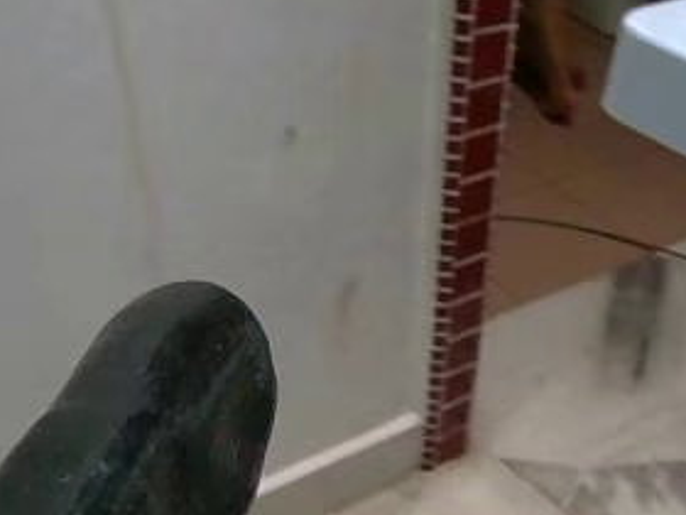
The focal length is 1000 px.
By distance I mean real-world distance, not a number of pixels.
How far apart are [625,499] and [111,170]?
661mm

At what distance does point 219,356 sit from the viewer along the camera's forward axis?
91 millimetres

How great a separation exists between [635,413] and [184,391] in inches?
46.93

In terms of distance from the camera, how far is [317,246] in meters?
0.92

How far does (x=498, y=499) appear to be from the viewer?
1.08 meters

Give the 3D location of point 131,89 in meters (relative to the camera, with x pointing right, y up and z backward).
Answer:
(-0.151, 0.121, -0.767)

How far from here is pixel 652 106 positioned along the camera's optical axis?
40.2 centimetres

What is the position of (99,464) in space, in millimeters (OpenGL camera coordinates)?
(-16, -14, -70)

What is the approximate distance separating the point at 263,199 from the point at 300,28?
0.15 metres

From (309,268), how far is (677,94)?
564mm

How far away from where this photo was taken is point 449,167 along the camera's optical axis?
925 millimetres

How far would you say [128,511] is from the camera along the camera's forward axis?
0.227ft

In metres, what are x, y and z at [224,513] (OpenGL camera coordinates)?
(-0.011, -0.023, -0.091)

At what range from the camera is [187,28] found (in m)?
0.77

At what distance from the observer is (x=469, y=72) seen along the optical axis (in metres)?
0.88

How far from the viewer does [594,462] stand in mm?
1126

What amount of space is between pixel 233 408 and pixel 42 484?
25mm
